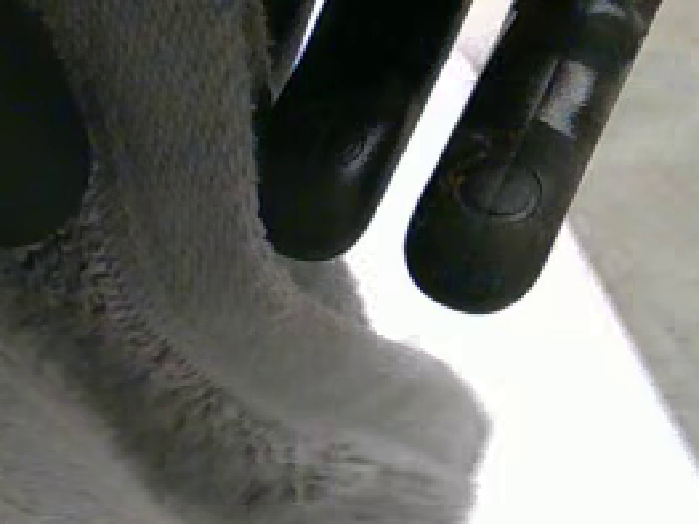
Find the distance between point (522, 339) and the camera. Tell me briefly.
Relative to the camera, point (522, 339) sits at a depth of 0.562 m.
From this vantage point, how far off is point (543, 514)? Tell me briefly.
Looking through the camera, point (543, 514) is about 0.457 m away.
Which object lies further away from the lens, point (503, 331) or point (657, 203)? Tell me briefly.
Comparing point (503, 331) with point (657, 203), the object at greater depth is point (657, 203).
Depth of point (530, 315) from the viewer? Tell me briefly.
In camera coordinates, point (530, 315) has a depth of 0.597 m.
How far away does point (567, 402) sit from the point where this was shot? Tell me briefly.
Along the camera's viewing axis, point (567, 402) is 0.562 m out.
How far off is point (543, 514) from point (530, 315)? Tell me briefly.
In the real scene, point (530, 315) and point (543, 514) are separated by 0.160 m, point to point.
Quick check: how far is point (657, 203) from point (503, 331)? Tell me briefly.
The straight-line distance between point (657, 203) and point (503, 331) is 0.284 m.
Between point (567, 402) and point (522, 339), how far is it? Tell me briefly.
Going straight from point (522, 339) to point (567, 402) covers 0.040 m.
